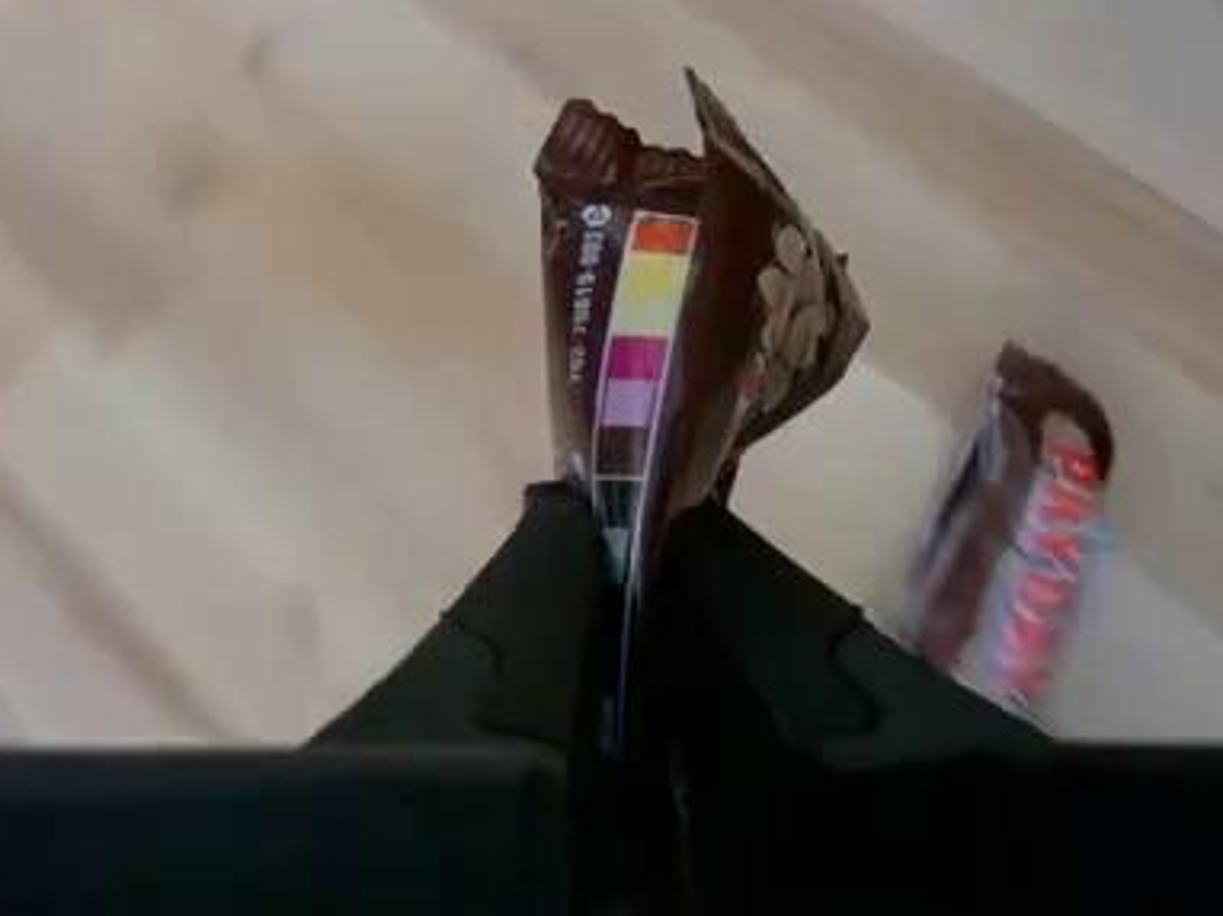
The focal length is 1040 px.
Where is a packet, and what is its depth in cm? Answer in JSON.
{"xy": [1016, 536], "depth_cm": 21.7}
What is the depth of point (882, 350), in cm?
25.3
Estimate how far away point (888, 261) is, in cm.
25.7
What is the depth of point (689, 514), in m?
0.095
